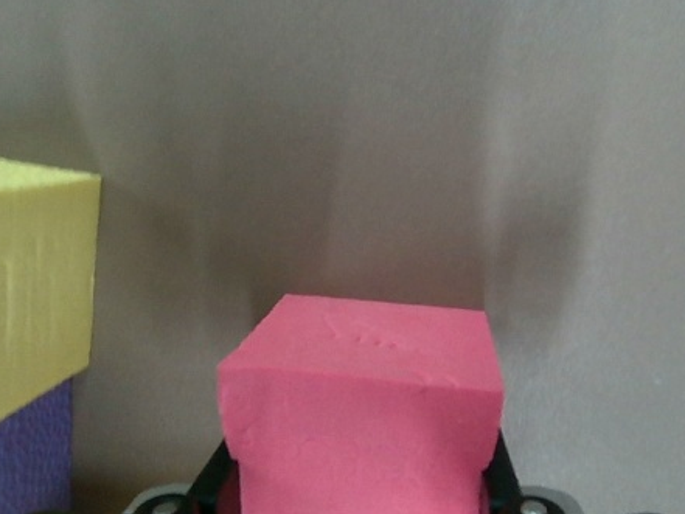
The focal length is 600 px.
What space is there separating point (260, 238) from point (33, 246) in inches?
2.34

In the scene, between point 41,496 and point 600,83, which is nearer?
point 600,83

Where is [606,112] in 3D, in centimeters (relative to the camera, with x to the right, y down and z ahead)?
(7.4, -4.1, 16.2)

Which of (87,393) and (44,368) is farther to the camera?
(87,393)

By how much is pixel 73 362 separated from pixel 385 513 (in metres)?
0.113

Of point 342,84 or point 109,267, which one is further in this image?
point 109,267

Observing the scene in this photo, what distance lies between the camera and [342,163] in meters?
0.177

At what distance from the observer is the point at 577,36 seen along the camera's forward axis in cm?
16.0

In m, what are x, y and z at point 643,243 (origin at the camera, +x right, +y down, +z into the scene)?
(0.088, -0.004, 0.167)

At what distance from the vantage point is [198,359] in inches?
7.73

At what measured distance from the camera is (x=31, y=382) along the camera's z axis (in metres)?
0.175

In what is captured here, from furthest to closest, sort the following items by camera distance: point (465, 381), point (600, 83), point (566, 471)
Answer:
point (566, 471) > point (600, 83) > point (465, 381)

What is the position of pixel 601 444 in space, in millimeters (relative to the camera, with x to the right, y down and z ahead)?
(81, 59, 182)

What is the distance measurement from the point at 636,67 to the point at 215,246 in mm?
133

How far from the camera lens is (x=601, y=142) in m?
0.164

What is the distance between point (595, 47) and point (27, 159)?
171 millimetres

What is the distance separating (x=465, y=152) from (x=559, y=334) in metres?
0.062

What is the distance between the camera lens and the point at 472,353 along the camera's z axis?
0.470ft

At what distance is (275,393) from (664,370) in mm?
120

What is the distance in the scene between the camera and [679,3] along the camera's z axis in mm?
154

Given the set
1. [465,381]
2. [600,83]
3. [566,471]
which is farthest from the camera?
[566,471]

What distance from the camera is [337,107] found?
6.85 inches

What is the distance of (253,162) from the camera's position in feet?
0.594
